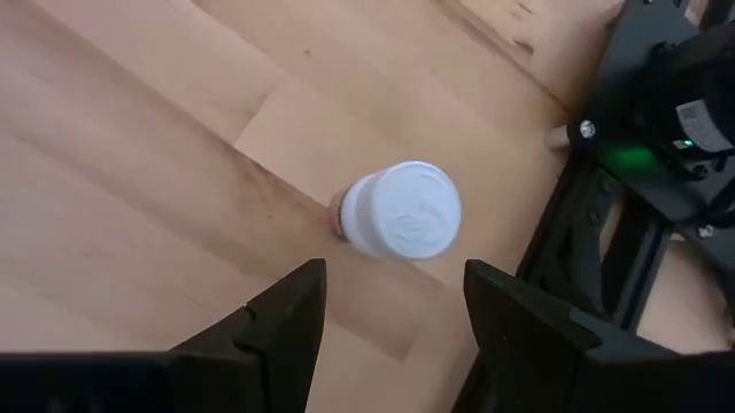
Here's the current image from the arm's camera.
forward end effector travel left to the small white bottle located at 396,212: 1.0 cm
